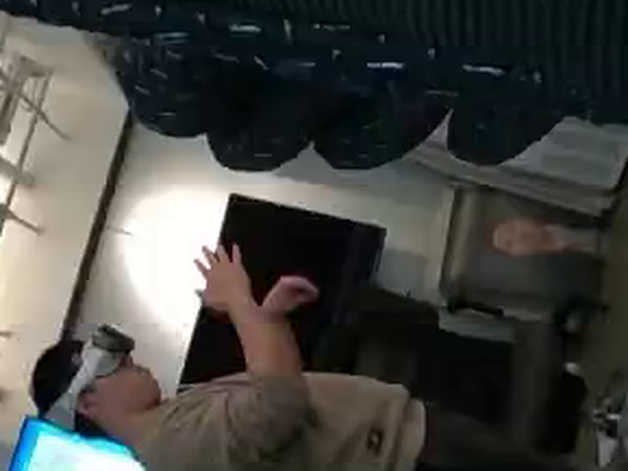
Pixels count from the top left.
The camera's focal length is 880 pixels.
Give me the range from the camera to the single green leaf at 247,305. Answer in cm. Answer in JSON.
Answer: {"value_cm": null}
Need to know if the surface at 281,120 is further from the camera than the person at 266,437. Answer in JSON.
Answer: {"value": false}
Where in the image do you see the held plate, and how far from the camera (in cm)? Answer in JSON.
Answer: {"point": null, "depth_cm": null}
